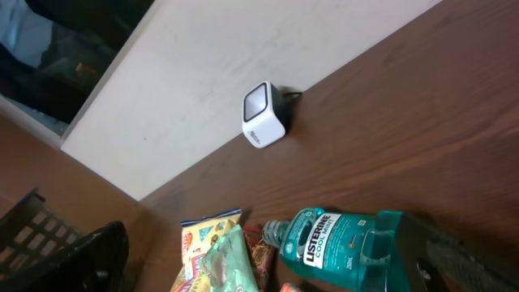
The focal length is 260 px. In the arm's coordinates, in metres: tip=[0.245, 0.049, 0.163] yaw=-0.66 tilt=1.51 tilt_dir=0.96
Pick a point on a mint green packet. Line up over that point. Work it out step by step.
Mint green packet: at (231, 268)
Where the gripper would land: below the picture
Offset right in the picture ≈ -0.153 m
Offset up in the picture ≈ 0.128 m
Picture right, in the arm's axes = (cos(yaw), sin(yaw)) = (cos(-0.66), sin(-0.66)) = (0.790, -0.613)
Picture up, in the arm's axes = (-sin(yaw), cos(yaw)) = (0.613, 0.790)
Move = offset right · picture right + offset up · picture up = -0.153 · (0.790, -0.613) + 0.128 · (0.613, 0.790) = (-0.042, 0.195) m
New position = tip + move = (0.245, 0.049) + (-0.042, 0.195) = (0.203, 0.244) m
Distance to move = √((-0.042)² + 0.195²) = 0.199 m
Lined up to begin with (within 0.02 m)? 0.199 ≥ 0.02, so no
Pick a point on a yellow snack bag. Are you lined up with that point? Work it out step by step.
Yellow snack bag: at (205, 234)
Where the gripper would land: below the picture
Offset right in the picture ≈ -0.228 m
Offset up in the picture ≈ 0.227 m
Picture right, in the arm's axes = (cos(yaw), sin(yaw)) = (cos(-0.66), sin(-0.66)) = (0.790, -0.613)
Picture up, in the arm's axes = (-sin(yaw), cos(yaw)) = (0.613, 0.790)
Move = offset right · picture right + offset up · picture up = -0.228 · (0.790, -0.613) + 0.227 · (0.613, 0.790) = (-0.041, 0.319) m
New position = tip + move = (0.245, 0.049) + (-0.041, 0.319) = (0.204, 0.368) m
Distance to move = √((-0.041)² + 0.319²) = 0.322 m
Lined up (within 0.02 m)? 0.322 ≥ 0.02, so no
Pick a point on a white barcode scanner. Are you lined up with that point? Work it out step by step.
White barcode scanner: at (263, 116)
Where the gripper would land: below the picture
Offset right in the picture ≈ -0.079 m
Offset up in the picture ≈ 0.418 m
Picture right, in the arm's axes = (cos(yaw), sin(yaw)) = (cos(-0.66), sin(-0.66)) = (0.790, -0.613)
Picture up, in the arm's axes = (-sin(yaw), cos(yaw)) = (0.613, 0.790)
Move = offset right · picture right + offset up · picture up = -0.079 · (0.790, -0.613) + 0.418 · (0.613, 0.790) = (0.194, 0.379) m
New position = tip + move = (0.245, 0.049) + (0.194, 0.379) = (0.439, 0.428) m
Distance to move = √(0.194² + 0.379²) = 0.426 m
Lined up (within 0.02 m)? 0.426 ≥ 0.02, so no
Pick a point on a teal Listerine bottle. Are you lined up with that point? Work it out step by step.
Teal Listerine bottle: at (340, 242)
Where the gripper would land: below the picture
Offset right in the picture ≈ -0.022 m
Offset up in the picture ≈ 0.095 m
Picture right, in the arm's axes = (cos(yaw), sin(yaw)) = (cos(-0.66), sin(-0.66)) = (0.790, -0.613)
Picture up, in the arm's axes = (-sin(yaw), cos(yaw)) = (0.613, 0.790)
Move = offset right · picture right + offset up · picture up = -0.022 · (0.790, -0.613) + 0.095 · (0.613, 0.790) = (0.041, 0.089) m
New position = tip + move = (0.245, 0.049) + (0.041, 0.089) = (0.286, 0.138) m
Distance to move = √(0.041² + 0.089²) = 0.098 m
Lined up (within 0.02 m)? 0.098 ≥ 0.02, so no
